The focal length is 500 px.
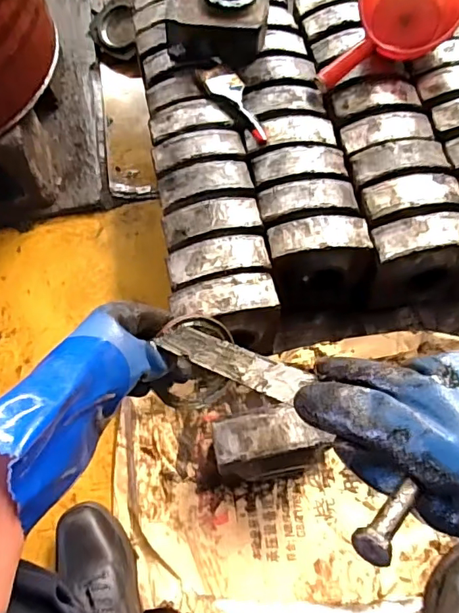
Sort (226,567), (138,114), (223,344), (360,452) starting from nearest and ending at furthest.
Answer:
(360,452) < (223,344) < (226,567) < (138,114)

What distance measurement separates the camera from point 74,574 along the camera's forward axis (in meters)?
0.674

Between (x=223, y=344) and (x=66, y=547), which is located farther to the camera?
(x=66, y=547)

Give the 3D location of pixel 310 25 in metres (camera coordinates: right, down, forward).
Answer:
(0.152, -0.531, 0.935)

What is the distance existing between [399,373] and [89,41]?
3.624 ft

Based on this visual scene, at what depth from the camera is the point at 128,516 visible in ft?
2.417

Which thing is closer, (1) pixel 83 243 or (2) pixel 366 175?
(2) pixel 366 175

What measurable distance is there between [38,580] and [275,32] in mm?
931

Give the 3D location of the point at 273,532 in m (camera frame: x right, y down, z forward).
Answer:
(0.062, 0.321, 0.716)

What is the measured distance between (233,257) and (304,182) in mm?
174

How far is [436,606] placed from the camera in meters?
0.654

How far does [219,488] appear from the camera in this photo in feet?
2.444

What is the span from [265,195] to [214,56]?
297mm

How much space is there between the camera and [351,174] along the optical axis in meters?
0.810

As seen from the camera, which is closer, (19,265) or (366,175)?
(366,175)

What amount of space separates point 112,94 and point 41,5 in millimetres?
300

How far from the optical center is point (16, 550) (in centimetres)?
30.6

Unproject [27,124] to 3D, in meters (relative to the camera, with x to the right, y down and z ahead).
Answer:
(-0.352, -0.317, 0.849)

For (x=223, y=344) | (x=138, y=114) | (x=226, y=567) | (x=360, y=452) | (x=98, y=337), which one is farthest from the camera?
(x=138, y=114)

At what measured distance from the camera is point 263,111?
83.3cm

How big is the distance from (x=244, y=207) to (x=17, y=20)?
43.2 centimetres

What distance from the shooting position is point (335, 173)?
0.794m

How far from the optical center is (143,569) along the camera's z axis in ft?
2.298
